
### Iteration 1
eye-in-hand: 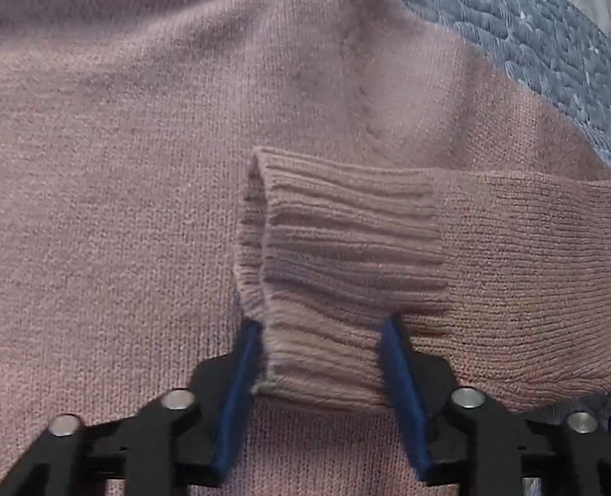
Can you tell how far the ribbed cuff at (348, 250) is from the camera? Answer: approximately 12.2 centimetres
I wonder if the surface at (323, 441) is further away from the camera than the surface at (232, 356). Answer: yes
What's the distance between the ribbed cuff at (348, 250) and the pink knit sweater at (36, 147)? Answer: approximately 11.4 centimetres
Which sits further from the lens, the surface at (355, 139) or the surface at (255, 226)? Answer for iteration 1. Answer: the surface at (355, 139)

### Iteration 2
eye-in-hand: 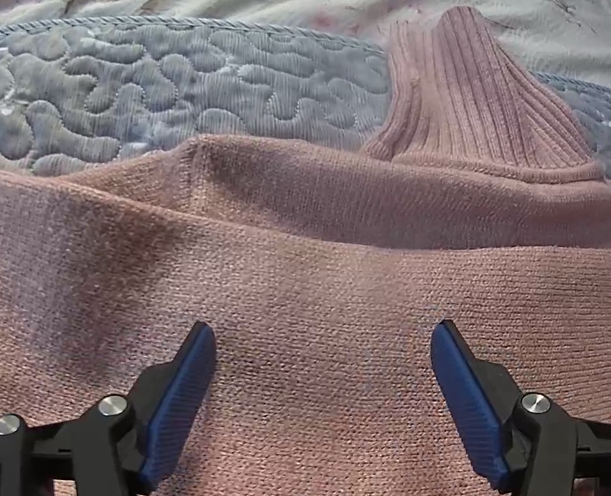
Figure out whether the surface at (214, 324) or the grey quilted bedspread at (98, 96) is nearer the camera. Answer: the surface at (214, 324)
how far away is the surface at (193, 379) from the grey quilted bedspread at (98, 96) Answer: approximately 16.7 centimetres
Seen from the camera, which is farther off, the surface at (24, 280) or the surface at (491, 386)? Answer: the surface at (24, 280)

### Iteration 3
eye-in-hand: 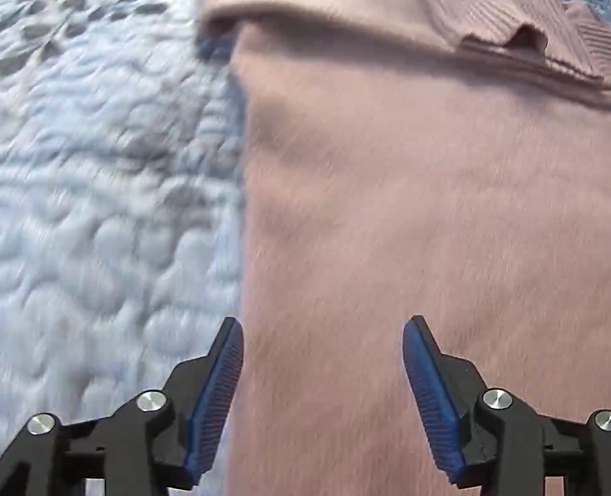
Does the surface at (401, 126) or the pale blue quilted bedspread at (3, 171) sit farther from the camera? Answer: the surface at (401, 126)
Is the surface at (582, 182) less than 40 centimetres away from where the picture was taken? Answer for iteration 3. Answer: yes
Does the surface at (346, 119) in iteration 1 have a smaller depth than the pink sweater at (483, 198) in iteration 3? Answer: yes

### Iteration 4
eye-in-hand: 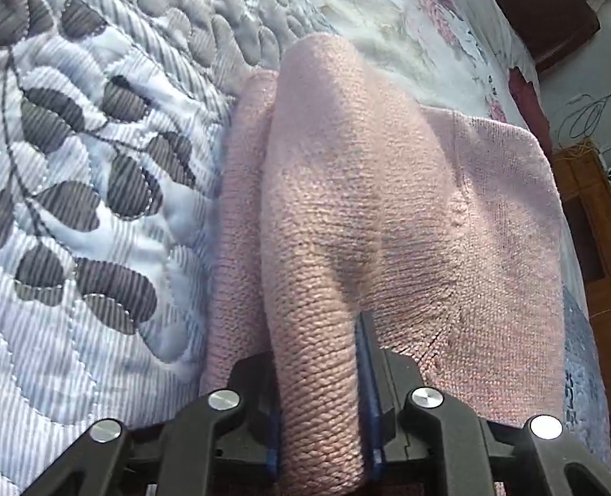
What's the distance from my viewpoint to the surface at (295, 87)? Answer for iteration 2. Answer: approximately 21.6 centimetres
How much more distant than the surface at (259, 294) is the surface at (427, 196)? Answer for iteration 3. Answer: approximately 4.0 centimetres

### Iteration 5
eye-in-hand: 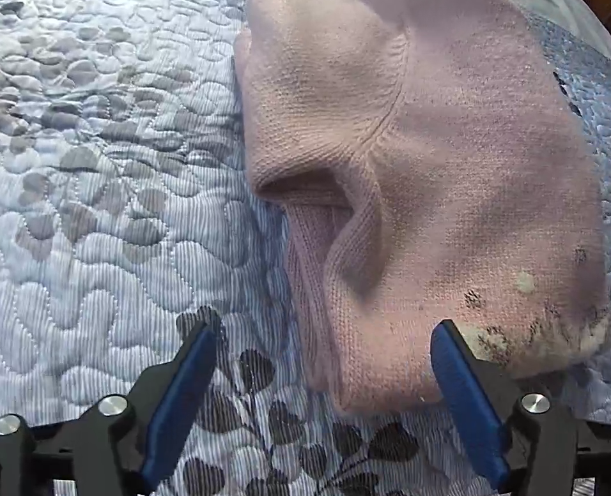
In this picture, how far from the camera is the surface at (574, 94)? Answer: approximately 40.0 centimetres
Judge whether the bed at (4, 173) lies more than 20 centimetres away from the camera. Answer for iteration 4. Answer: no
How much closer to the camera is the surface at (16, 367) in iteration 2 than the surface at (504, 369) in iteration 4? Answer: 4.3 centimetres
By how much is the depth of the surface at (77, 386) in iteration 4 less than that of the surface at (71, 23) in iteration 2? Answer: 10.9 centimetres
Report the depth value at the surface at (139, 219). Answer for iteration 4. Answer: approximately 11.8 centimetres
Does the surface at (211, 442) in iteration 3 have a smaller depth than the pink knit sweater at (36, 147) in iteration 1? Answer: yes
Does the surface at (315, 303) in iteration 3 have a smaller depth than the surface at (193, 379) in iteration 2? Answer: no
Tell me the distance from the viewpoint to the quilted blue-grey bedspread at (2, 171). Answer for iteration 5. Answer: approximately 17.1 centimetres
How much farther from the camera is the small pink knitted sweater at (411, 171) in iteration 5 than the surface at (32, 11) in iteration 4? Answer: 10.1 centimetres
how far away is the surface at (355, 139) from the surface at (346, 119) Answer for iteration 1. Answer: approximately 0.8 centimetres
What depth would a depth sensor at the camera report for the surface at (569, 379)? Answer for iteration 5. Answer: approximately 22.6 centimetres
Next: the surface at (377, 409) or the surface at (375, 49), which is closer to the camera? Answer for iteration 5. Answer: the surface at (377, 409)
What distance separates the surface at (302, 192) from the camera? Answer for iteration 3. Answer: approximately 17.4 centimetres
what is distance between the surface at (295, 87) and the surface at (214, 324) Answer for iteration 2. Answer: approximately 14.8 centimetres
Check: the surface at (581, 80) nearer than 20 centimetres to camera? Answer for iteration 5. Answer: no
